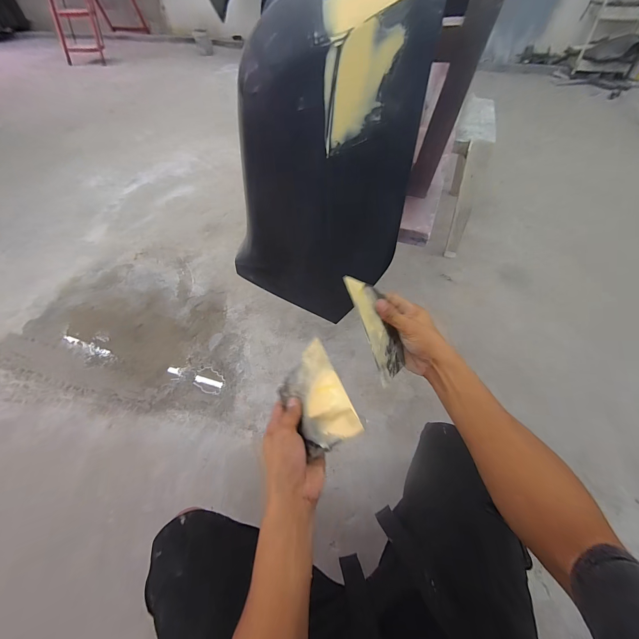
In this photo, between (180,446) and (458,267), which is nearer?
(180,446)

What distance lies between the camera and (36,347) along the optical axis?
1.046 metres

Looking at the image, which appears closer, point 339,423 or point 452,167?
point 339,423

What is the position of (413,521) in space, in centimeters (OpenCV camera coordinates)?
(15.6, 33.6, 49.0)

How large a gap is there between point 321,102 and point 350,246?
0.794 ft

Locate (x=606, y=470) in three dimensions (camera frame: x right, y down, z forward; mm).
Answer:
(785, 413, 806)

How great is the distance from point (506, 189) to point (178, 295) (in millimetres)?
1754

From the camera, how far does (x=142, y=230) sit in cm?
145.6

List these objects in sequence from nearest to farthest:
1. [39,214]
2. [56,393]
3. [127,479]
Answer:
[127,479] → [56,393] → [39,214]

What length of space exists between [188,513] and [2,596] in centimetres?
54.2

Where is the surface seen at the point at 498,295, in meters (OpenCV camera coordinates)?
(0.710, -0.097, 1.169)

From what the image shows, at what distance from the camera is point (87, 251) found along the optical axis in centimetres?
134.3

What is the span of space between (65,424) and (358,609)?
37.54 inches

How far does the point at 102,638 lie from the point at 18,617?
0.188 m

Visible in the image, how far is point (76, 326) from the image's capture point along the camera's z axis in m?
1.103

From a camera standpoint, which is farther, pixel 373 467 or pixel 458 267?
pixel 458 267

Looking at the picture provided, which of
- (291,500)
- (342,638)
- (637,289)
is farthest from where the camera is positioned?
(637,289)

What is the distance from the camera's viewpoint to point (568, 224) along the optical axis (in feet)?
4.758

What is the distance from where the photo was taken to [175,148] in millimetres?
1860

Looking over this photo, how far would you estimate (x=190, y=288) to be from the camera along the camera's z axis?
119.9 centimetres

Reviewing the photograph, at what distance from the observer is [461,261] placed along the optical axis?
4.169ft

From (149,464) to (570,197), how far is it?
6.937 ft

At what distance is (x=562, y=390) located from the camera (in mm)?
932
